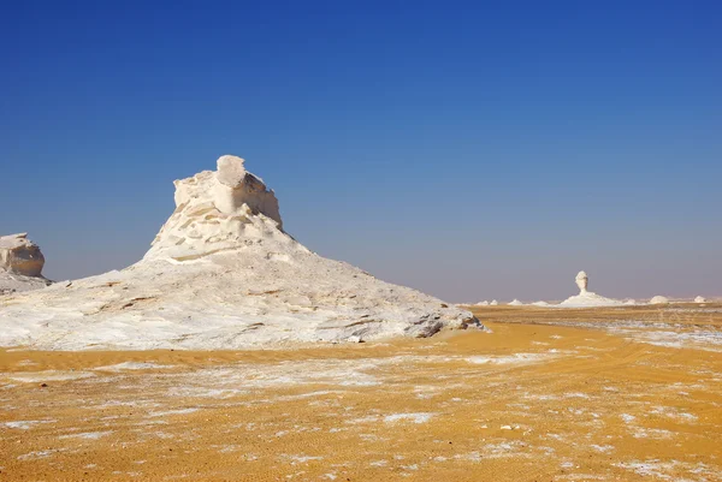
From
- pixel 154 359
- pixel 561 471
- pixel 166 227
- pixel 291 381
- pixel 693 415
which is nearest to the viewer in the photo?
pixel 561 471

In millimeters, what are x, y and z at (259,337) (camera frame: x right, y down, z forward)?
(-2934, 2778, 17141)

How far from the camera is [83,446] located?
6738 millimetres

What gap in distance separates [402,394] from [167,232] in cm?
1616

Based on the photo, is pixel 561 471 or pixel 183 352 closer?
pixel 561 471

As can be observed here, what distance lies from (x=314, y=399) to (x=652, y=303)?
208 ft

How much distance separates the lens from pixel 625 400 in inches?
349

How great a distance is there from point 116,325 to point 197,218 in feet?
21.6

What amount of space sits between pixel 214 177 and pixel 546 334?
13761 millimetres

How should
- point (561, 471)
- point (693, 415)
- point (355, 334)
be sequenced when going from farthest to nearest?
point (355, 334) > point (693, 415) > point (561, 471)

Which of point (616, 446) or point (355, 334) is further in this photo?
point (355, 334)

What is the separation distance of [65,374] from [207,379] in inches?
139

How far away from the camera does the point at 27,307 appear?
62.4ft

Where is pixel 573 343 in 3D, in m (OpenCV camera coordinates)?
(6.32, 3.05, 17.69)

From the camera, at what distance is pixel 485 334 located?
19.0 metres

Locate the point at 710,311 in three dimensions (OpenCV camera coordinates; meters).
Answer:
(23.82, 4.84, 40.47)

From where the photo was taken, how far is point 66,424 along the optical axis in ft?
26.1

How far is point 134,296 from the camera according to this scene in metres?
18.5

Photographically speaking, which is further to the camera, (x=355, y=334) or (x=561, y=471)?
(x=355, y=334)

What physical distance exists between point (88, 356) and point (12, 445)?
9.02 m

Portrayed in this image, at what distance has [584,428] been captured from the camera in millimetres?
7234

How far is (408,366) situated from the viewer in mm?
13641

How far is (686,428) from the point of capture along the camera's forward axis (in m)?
7.17
